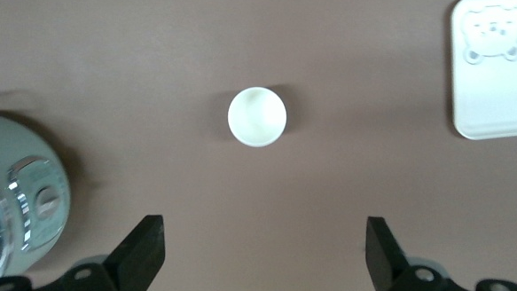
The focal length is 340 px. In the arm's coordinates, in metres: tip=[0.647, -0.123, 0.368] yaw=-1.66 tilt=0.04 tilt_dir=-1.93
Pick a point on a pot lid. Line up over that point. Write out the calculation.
Pot lid: at (27, 202)
Going straight down, the gripper lands at: (271, 131)
Gap right in the picture ≈ -0.306 m
Gap up in the picture ≈ -0.079 m
Picture right, in the arm's axes = (cos(yaw), sin(yaw)) = (cos(-1.66), sin(-1.66)) = (-0.089, -0.996)
Picture up, in the arm's axes = (-sin(yaw), cos(yaw)) = (0.996, -0.089)
Move = gap right × picture right + gap up × picture up = -0.306 × (-0.089, -0.996) + (-0.079) × (0.996, -0.089) = (-0.051, 0.312) m
New position = tip + move = (0.647, -0.123) + (-0.051, 0.312) = (0.596, 0.189) m
Length of the move = √((-0.051)² + 0.312²) = 0.316 m
Lined up before moving (within 0.02 m)? 0.316 ≥ 0.02, so no
